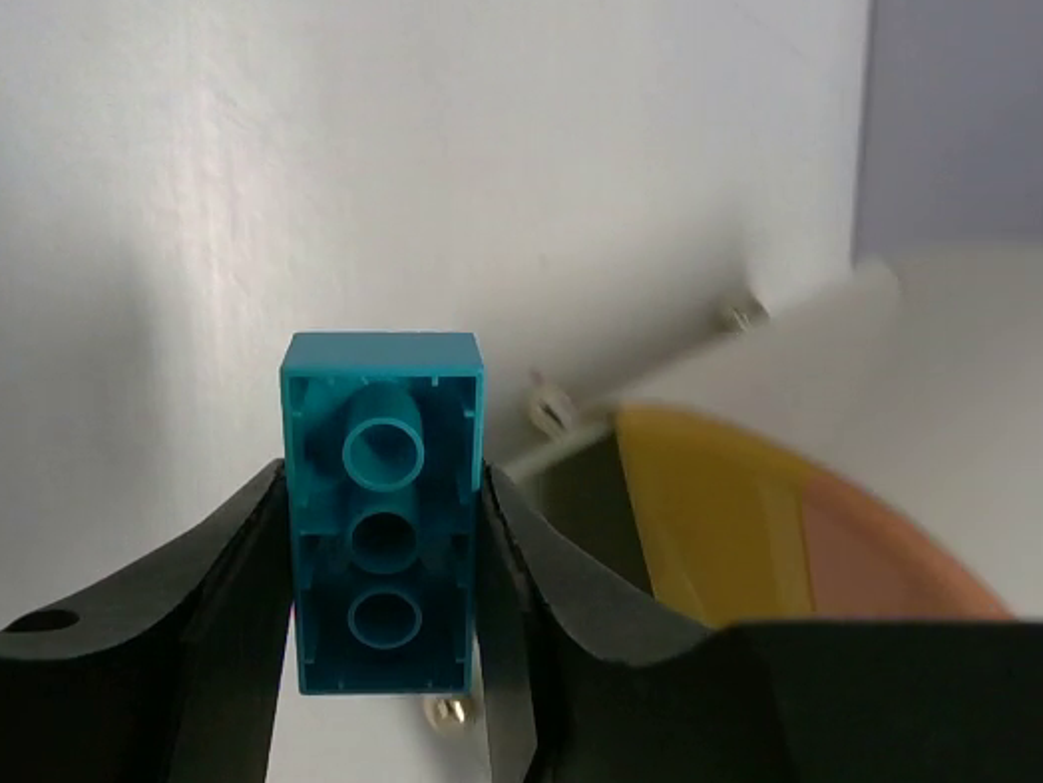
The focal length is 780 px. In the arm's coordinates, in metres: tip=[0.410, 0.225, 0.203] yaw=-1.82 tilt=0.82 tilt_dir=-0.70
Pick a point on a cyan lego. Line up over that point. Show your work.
Cyan lego: at (383, 409)
Where the gripper would land: (387, 479)
Offset right in the picture ≈ -0.010 m
Offset up in the picture ≈ 0.018 m
Picture right, in the arm's axes = (cos(yaw), sin(yaw)) = (cos(-1.82), sin(-1.82)) = (-0.247, -0.969)
Picture up, in the arm's axes = (-sin(yaw), cos(yaw)) = (0.969, -0.247)
Move = offset right × picture right + offset up × picture up = -0.010 × (-0.247, -0.969) + 0.018 × (0.969, -0.247) = (0.020, 0.005) m
New position = tip + move = (0.410, 0.225) + (0.020, 0.005) = (0.430, 0.230) m
Distance to move = √(0.020² + 0.005²) = 0.021 m
Already lined up (within 0.02 m)? 0.021 ≥ 0.02, so no
